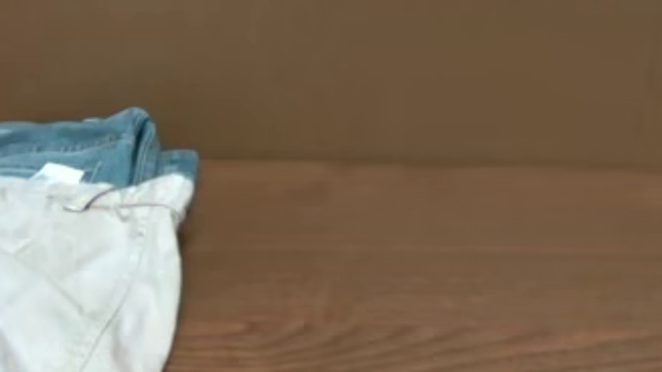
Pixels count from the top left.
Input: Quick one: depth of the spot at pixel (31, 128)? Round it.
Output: 59 cm
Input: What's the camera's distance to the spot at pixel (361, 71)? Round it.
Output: 60 cm
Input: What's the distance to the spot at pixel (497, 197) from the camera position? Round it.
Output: 56 cm
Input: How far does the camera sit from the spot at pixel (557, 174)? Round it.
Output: 60 cm
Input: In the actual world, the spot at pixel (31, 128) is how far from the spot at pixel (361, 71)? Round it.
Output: 29 cm
